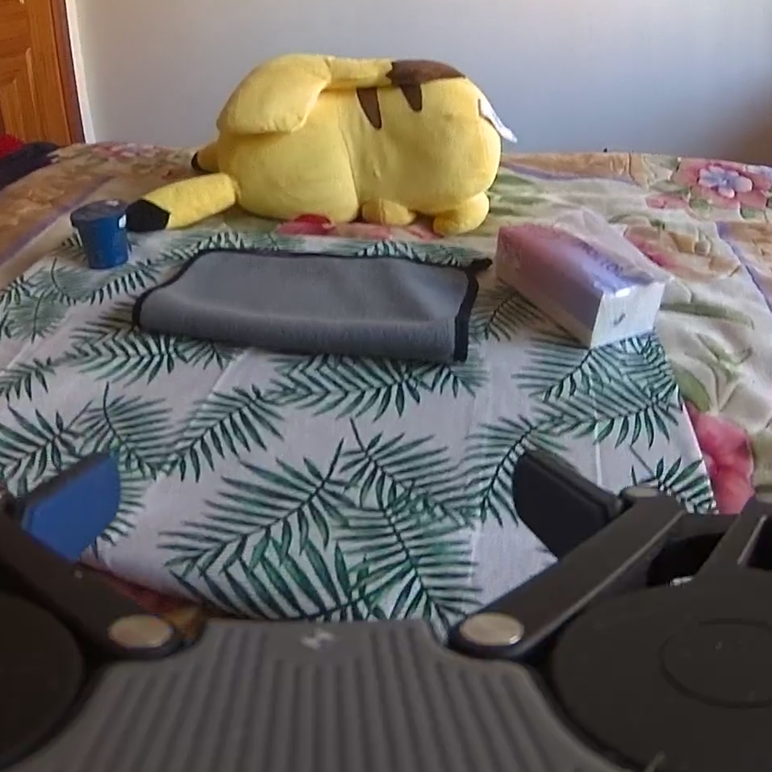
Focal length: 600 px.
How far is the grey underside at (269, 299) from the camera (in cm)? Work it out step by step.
Actual size ≈ 27.9 cm
Edge pixels: (149, 292), (459, 312)
Apparent size = √((459 − 149)² + (312 − 292)²) = 311 px
Depth = focal length × actual size ÷ apparent size = 600 × 27.9 ÷ 311 = 53.8 cm
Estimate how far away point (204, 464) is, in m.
0.379
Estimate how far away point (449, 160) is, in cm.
71.3
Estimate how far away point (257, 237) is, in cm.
70.5
